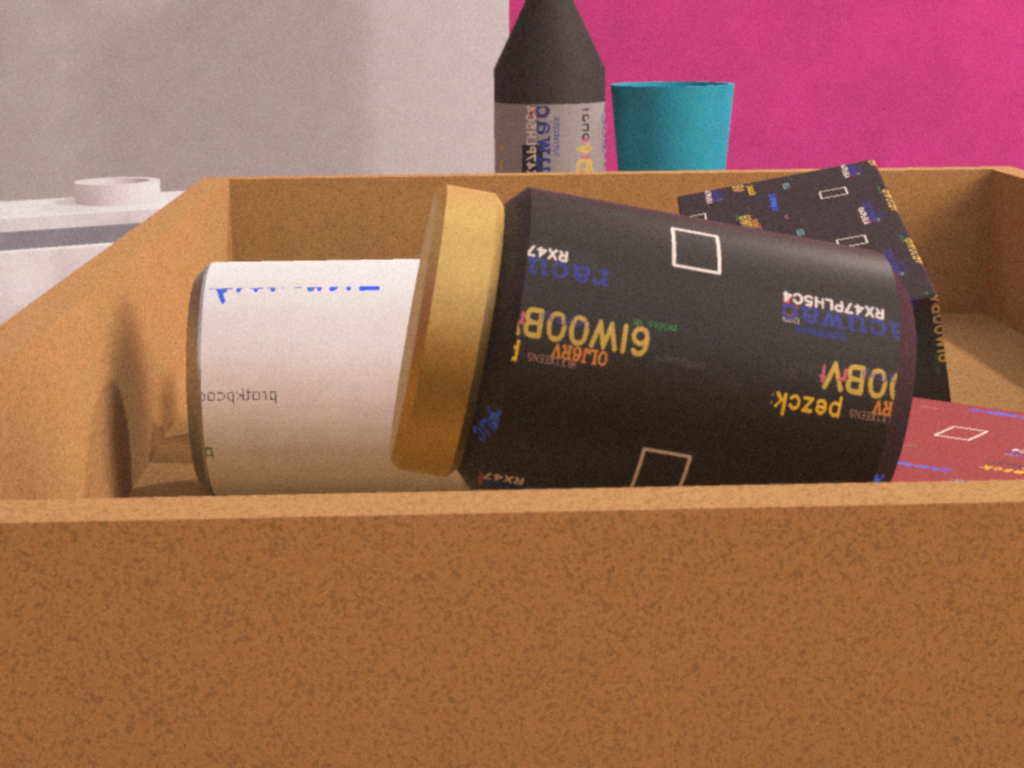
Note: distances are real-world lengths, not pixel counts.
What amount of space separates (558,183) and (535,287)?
1.647ft

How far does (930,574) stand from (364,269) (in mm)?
288

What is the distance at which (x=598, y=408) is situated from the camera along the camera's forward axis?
36.6cm

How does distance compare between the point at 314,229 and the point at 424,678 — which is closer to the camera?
the point at 424,678

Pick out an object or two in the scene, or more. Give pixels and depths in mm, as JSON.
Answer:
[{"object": "jar", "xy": [646, 351], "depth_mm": 365}]

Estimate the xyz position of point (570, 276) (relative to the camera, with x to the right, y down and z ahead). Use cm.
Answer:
(1.2, -2.2, 36.6)

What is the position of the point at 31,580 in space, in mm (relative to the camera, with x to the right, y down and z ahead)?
(-77, 32, 283)

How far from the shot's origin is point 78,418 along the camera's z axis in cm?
49.0

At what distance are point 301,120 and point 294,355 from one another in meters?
3.58

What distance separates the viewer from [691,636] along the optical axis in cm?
28.9

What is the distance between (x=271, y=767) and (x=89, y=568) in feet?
0.15

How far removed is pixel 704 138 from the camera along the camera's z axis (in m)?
0.94

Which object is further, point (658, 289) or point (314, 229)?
point (314, 229)

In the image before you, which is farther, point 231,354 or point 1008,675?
point 231,354

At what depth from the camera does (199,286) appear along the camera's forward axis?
53.7 centimetres

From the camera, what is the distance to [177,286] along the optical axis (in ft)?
2.23

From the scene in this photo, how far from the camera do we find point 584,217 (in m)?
0.38

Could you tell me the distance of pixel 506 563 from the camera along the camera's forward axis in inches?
11.24
